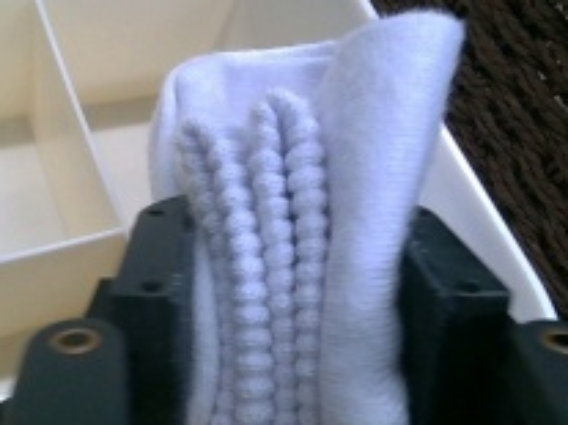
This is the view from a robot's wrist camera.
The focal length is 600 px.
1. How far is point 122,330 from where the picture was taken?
76 millimetres
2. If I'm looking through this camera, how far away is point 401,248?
95 millimetres
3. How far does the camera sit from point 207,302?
94 millimetres
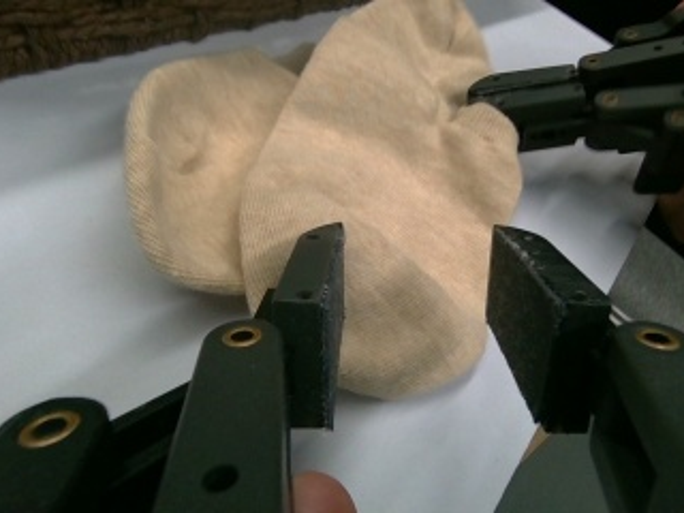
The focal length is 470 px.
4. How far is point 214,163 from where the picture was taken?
136 millimetres
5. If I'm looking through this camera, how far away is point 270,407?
57 millimetres
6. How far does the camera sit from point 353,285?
101 millimetres
